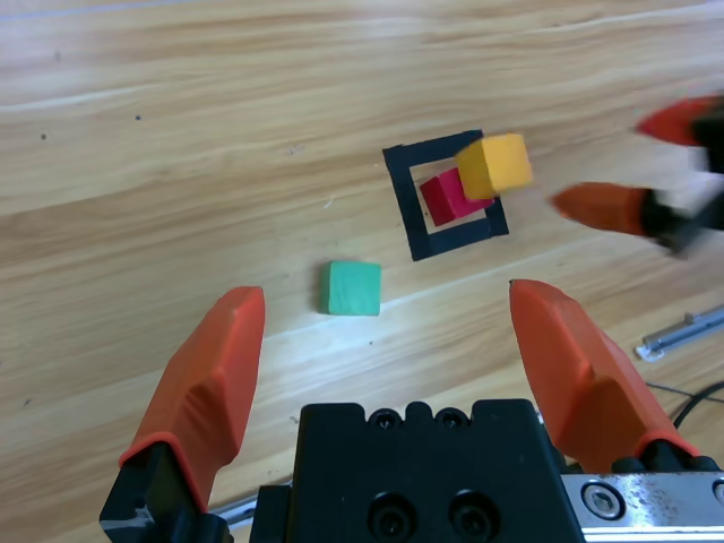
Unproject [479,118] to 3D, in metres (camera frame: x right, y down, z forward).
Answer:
(0.112, -0.149, 0.420)

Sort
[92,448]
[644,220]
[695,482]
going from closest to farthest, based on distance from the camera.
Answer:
[695,482] < [644,220] < [92,448]

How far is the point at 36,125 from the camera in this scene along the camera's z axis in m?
0.326

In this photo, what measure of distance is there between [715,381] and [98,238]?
0.614 m

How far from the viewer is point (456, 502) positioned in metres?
0.065

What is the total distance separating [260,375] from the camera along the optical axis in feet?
1.170

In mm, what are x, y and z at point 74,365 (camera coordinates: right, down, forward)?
(-210, 67, 323)

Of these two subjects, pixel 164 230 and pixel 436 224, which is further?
pixel 436 224

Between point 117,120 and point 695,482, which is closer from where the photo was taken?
point 695,482

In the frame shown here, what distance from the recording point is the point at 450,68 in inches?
16.36

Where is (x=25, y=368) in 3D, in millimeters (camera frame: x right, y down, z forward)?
(-240, 67, 315)

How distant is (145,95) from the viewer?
0.346m

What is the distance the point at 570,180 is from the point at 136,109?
0.399 meters

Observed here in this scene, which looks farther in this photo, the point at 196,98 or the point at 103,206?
the point at 196,98

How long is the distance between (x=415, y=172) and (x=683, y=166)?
315 millimetres

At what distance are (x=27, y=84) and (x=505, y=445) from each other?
1.338 feet

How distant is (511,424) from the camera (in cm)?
7.5

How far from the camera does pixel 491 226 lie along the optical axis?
417 millimetres

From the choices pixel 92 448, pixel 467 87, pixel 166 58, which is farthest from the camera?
pixel 467 87

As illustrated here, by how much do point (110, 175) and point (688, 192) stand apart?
567 millimetres

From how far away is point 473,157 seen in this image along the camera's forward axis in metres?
0.341

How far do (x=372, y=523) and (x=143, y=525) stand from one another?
38mm

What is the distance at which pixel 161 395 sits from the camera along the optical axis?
0.091 meters
